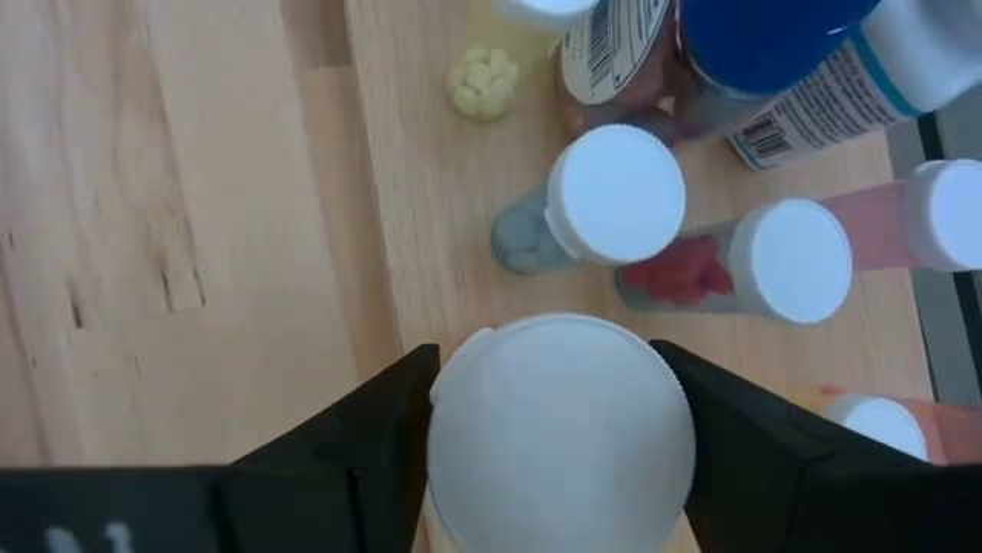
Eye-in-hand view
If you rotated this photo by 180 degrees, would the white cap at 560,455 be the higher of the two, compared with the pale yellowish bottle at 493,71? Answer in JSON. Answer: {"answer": "yes"}
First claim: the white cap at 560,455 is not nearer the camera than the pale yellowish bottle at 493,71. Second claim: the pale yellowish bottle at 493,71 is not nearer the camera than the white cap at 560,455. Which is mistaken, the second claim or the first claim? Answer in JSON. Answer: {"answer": "the first claim"}
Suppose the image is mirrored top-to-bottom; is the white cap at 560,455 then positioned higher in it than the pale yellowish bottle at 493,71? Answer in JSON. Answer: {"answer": "yes"}
